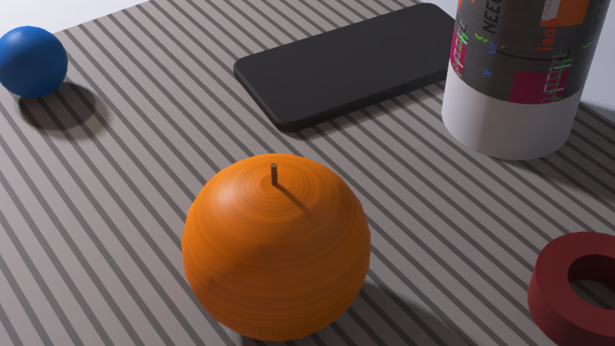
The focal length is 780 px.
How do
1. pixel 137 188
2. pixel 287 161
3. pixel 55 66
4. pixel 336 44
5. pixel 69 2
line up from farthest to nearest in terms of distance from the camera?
pixel 69 2
pixel 336 44
pixel 55 66
pixel 137 188
pixel 287 161

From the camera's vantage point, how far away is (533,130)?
424 millimetres

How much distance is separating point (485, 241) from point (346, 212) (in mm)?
107

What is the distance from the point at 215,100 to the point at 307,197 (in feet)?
0.60

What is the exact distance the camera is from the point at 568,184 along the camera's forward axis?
0.42 metres

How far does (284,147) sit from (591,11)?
0.18 meters

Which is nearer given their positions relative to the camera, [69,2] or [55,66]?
[55,66]

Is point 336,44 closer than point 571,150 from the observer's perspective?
No

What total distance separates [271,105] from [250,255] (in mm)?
174

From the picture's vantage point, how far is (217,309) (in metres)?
0.32

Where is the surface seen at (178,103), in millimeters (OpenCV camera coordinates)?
(-79, -42, 475)

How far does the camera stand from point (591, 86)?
0.49 meters

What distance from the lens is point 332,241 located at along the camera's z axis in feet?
1.01

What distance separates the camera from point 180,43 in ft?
1.71

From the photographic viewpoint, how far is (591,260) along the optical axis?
0.37 meters

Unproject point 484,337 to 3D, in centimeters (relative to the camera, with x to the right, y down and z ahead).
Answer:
(8.0, 7.4, 35.2)

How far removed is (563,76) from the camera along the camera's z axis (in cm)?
40.2
